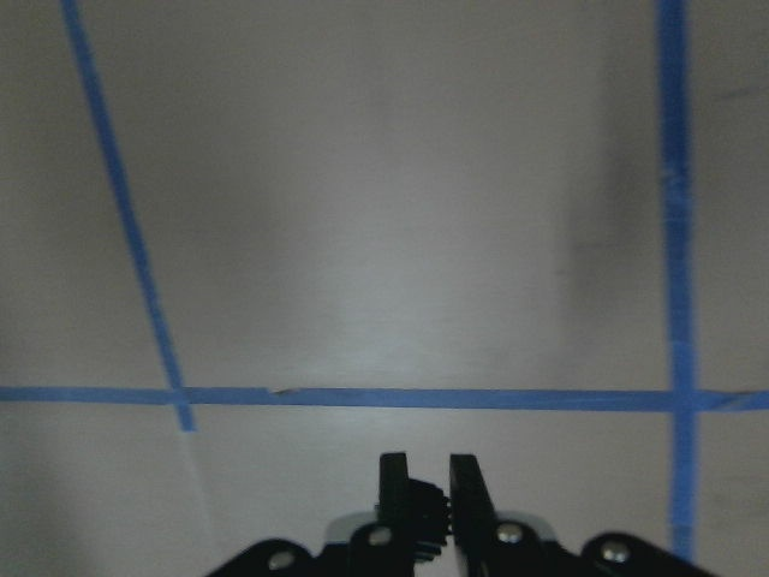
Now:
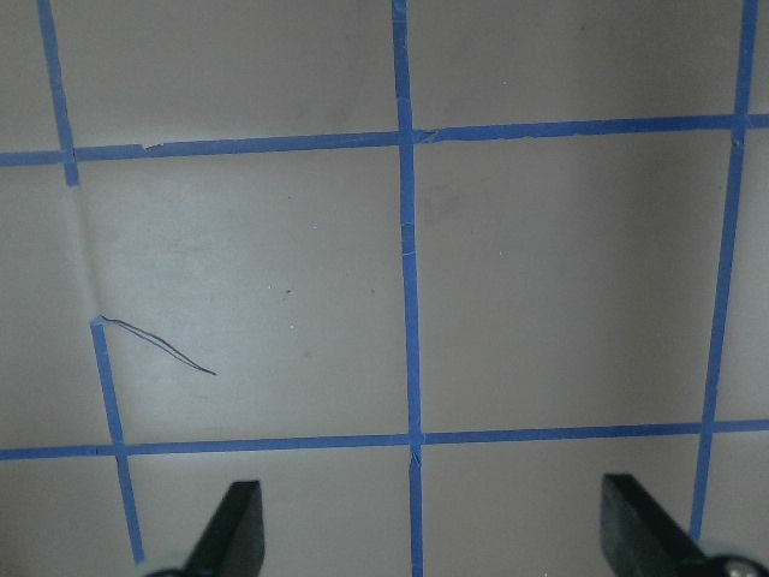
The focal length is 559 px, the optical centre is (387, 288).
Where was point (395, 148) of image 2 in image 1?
[665, 415]
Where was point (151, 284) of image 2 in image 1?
hidden
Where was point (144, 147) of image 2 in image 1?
[272, 391]
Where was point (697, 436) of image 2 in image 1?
out of view
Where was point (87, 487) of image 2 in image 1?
out of view
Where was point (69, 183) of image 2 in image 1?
[183, 427]
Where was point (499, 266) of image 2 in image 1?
out of view
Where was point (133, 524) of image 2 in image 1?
out of view
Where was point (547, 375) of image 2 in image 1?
out of view
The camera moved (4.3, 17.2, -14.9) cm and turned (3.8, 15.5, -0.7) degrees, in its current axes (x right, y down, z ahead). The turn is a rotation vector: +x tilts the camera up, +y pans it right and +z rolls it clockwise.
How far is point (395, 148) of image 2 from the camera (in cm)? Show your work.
Same point in image 1: (665, 415)
Lens distortion: small
With the camera's turn undone = (665, 415) rotated by (-3.8, -15.5, 0.7) degrees = (496, 444)
Parallax in y = 444 - 148 = 296 px
Pixels from centre = 444 - 288 = 156 px
Depth = (focal length · move down - pixels from centre · move ahead) / parallax = (559 · 17.2 - 156 · (-14.9)) / 296 = (9614.8 - (-2324.4)) / 296 = 11939.2 / 296 = 40.3 cm
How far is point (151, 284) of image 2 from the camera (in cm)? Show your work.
Same point in image 1: hidden, so can't triangulate
Depth by eye ≈ 43.1 cm
